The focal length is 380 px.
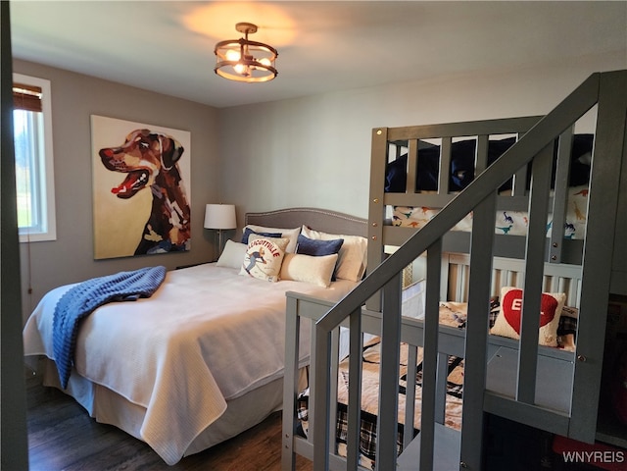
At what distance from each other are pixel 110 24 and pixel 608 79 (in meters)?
2.50

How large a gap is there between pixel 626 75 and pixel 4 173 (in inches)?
43.8

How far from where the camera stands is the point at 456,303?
2756 millimetres

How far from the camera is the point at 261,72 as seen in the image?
2971mm

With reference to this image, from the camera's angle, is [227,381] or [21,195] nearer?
[227,381]

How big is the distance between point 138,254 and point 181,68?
6.12ft

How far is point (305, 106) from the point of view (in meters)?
3.86

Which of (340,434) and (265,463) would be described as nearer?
(340,434)

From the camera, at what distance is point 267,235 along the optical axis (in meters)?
3.66

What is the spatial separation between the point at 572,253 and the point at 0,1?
126 centimetres

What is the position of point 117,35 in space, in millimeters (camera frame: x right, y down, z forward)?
(-1247, -1266, 2418)

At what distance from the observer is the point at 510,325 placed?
7.20 feet

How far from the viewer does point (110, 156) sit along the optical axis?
139 inches

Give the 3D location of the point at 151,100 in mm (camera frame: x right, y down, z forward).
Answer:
(-1622, -1347, 3809)

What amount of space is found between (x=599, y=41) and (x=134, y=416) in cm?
351

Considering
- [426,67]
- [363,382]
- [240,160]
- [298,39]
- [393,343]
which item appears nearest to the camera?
[393,343]

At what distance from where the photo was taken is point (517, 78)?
9.18 ft

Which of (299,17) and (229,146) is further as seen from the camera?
(229,146)

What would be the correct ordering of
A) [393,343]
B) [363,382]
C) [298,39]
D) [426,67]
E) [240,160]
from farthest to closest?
[240,160]
[426,67]
[298,39]
[363,382]
[393,343]

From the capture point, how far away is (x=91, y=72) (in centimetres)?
323

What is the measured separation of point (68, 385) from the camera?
2.49 metres

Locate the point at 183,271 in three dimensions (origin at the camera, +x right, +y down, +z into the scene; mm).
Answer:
(-1180, 325, 3461)

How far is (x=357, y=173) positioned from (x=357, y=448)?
273 cm
